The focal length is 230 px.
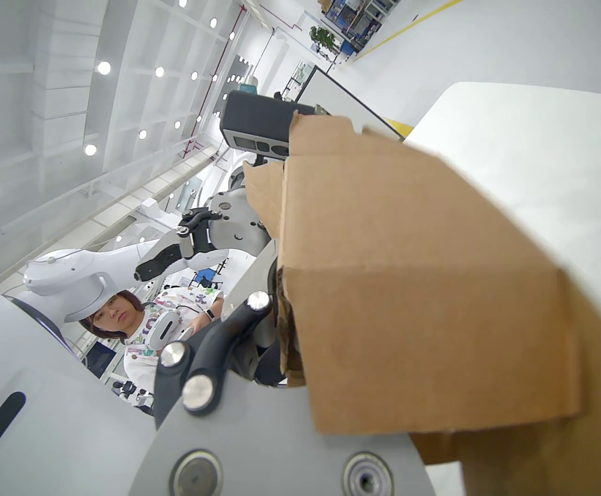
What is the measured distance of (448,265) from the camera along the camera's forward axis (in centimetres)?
6.4

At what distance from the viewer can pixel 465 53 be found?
1.188 m

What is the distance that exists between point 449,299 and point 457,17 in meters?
2.306

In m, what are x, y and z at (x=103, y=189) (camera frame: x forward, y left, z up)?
(4.565, 4.104, 0.934)

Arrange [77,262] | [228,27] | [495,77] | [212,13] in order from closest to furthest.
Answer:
[77,262], [495,77], [212,13], [228,27]

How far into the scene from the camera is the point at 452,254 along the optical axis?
0.067m

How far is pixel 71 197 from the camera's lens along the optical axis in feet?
13.008

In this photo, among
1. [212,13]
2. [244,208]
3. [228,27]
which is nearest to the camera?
[244,208]

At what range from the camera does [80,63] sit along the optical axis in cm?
309.6

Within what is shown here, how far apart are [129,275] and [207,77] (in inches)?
270.05

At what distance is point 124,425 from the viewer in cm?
34.2

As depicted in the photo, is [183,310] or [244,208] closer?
[244,208]

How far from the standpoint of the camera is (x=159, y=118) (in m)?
5.014

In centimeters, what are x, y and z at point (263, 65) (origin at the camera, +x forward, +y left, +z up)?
(491.1, 71.5, 381.4)

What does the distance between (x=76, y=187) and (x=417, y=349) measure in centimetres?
585.4

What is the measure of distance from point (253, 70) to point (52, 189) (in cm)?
481.1

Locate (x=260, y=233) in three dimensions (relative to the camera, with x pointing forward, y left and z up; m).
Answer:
(0.203, 0.032, 0.001)

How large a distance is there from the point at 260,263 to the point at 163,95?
6.273m

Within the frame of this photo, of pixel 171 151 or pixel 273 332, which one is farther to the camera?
pixel 171 151

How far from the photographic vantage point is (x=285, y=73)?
4657mm

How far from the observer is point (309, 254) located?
6.6 centimetres

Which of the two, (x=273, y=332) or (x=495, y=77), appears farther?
(x=495, y=77)

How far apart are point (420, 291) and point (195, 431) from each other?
0.068 m
